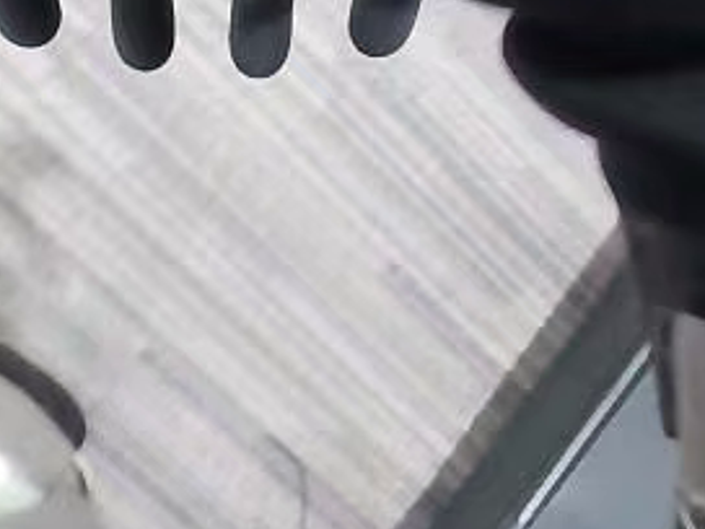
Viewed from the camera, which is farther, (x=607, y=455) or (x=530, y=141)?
(x=530, y=141)

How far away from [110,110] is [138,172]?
51 millimetres

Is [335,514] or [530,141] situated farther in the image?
[530,141]

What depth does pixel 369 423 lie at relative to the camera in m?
0.640

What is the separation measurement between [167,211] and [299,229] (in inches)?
4.22

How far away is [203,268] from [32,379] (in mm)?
149

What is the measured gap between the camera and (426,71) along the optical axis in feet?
2.220

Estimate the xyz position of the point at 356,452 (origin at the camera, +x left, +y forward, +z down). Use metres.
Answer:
(-0.002, 0.634, 0.148)

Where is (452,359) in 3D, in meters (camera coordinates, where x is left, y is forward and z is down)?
(-0.080, 0.674, 0.077)

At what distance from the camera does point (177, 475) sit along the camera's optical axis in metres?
0.574

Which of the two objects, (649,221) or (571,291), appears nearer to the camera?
(649,221)

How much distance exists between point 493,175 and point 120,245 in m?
0.325

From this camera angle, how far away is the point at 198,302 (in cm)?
58.8

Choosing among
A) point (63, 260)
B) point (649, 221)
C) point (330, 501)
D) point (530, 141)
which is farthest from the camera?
point (530, 141)

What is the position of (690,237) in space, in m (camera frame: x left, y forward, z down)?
(-0.029, 0.075, -0.003)

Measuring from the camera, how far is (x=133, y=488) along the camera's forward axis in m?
0.559

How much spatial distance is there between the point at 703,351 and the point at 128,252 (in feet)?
1.720

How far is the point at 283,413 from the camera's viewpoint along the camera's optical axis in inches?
24.05

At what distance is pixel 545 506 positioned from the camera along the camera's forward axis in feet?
1.807

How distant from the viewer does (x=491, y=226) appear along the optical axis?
0.695 metres

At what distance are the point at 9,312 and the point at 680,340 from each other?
0.522 meters

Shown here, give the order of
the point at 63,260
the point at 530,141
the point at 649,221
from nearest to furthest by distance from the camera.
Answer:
the point at 649,221 → the point at 63,260 → the point at 530,141

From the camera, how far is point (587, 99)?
72 mm
